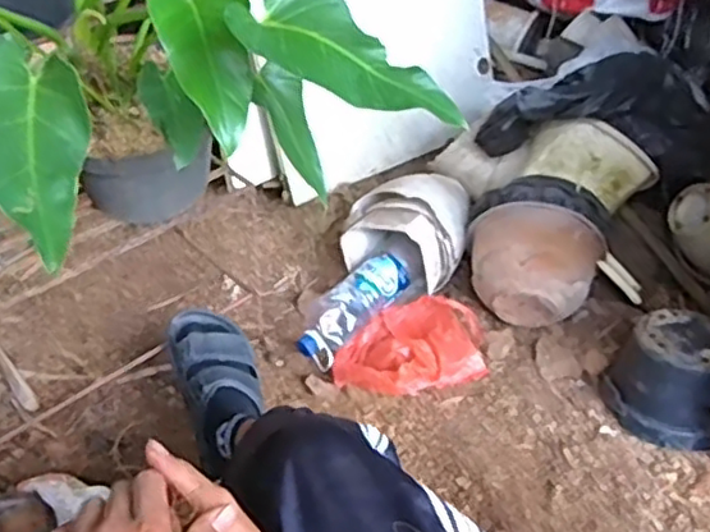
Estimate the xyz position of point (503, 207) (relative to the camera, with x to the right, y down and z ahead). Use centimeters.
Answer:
(23.3, -9.2, 123.0)

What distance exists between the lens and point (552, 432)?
1.103 meters

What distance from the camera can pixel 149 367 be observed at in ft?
4.027

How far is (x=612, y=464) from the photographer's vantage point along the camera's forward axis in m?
1.045

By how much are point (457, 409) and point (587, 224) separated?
0.351 meters

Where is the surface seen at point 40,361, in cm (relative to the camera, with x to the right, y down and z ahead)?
(-51.5, 15.6, 125.4)

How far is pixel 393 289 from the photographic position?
4.175ft

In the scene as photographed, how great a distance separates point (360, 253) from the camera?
1320 millimetres

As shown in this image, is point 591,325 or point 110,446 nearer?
point 110,446

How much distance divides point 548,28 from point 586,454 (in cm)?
126.5

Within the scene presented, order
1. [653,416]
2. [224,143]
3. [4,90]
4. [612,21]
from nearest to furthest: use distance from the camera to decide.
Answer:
1. [4,90]
2. [224,143]
3. [653,416]
4. [612,21]

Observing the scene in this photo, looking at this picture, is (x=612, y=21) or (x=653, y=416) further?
(x=612, y=21)

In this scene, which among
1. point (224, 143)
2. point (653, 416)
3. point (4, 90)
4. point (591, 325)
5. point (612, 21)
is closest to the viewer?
point (4, 90)

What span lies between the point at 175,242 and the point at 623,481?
0.892 metres

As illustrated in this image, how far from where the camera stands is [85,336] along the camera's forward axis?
130.8 centimetres

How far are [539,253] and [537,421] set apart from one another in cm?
25.2

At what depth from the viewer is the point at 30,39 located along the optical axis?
2.769 feet

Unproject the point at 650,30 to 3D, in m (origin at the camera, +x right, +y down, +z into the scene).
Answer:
(0.671, -0.536, 1.786)

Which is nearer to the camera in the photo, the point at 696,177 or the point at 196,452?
the point at 196,452

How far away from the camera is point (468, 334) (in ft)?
4.054

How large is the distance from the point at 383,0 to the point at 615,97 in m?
0.579

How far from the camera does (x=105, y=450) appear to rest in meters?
1.078

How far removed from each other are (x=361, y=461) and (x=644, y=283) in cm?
96.8
